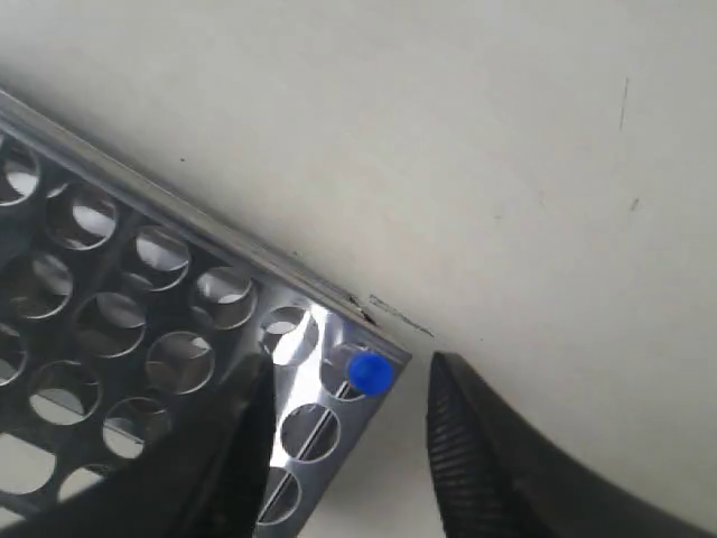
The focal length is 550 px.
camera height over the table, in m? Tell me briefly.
The camera is 0.277 m above the table.

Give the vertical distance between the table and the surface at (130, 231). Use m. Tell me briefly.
Relative to the table, the height of the surface at (130, 231) is 0.088 m.

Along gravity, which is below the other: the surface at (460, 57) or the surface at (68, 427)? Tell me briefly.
Of the surface at (460, 57) and the surface at (68, 427), the surface at (460, 57) is lower.

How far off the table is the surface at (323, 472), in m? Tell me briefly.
Relative to the table, the height of the surface at (323, 472) is 0.088 m.

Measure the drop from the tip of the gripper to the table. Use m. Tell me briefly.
To bring its tips level with the table, the hand must descend 0.163 m.

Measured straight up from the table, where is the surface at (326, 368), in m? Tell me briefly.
The surface at (326, 368) is 0.090 m above the table.

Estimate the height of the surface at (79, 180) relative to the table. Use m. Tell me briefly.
The surface at (79, 180) is 0.089 m above the table.

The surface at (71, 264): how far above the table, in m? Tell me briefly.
Relative to the table, the height of the surface at (71, 264) is 0.087 m.

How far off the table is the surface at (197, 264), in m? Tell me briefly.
Relative to the table, the height of the surface at (197, 264) is 0.089 m.

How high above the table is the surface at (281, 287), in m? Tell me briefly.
Relative to the table, the height of the surface at (281, 287) is 0.089 m.

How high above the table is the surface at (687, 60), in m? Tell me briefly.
Relative to the table, the height of the surface at (687, 60) is 0.000 m.

